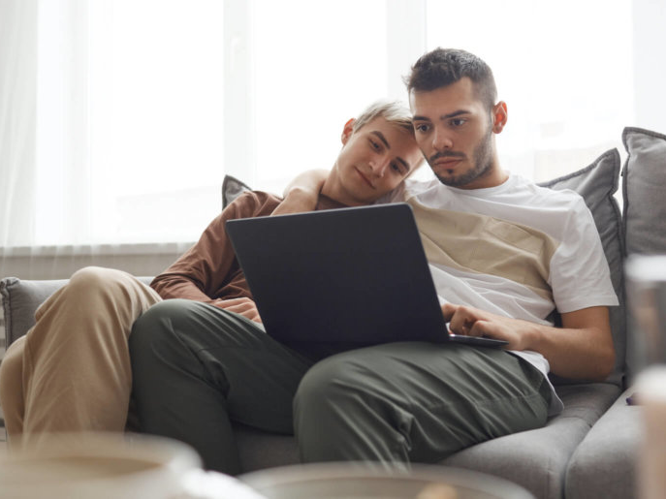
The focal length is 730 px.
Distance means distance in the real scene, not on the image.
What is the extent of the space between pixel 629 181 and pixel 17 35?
2738mm

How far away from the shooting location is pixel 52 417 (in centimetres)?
116

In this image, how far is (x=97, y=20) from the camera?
319cm

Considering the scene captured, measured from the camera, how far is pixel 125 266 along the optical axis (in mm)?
2885

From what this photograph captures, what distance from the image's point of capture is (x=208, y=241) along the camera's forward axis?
1.93 meters

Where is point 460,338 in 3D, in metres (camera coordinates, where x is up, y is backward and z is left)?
(-0.16, -1.26, -0.22)

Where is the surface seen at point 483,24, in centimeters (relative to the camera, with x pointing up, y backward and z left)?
(73, -235, -49)

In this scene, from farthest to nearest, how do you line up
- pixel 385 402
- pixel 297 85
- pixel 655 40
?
1. pixel 297 85
2. pixel 655 40
3. pixel 385 402

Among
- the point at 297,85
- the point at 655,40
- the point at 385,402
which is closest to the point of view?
the point at 385,402

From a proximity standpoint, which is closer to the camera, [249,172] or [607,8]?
[607,8]

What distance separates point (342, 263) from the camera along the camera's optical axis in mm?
1152

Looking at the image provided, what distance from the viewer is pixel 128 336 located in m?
1.36

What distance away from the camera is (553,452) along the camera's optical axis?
3.67 feet

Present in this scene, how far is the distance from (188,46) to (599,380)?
2.18 meters

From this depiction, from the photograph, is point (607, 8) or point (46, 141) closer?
point (607, 8)

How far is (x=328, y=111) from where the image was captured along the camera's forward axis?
272cm

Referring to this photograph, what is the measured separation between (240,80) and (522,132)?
1186 millimetres

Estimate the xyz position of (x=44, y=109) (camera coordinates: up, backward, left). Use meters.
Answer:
(0.62, -3.22, 1.28)

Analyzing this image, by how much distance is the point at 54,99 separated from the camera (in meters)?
3.24

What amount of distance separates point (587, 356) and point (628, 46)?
1113 mm

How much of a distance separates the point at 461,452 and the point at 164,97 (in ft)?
7.64

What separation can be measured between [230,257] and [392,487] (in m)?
1.74

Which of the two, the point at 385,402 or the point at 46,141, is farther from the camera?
the point at 46,141
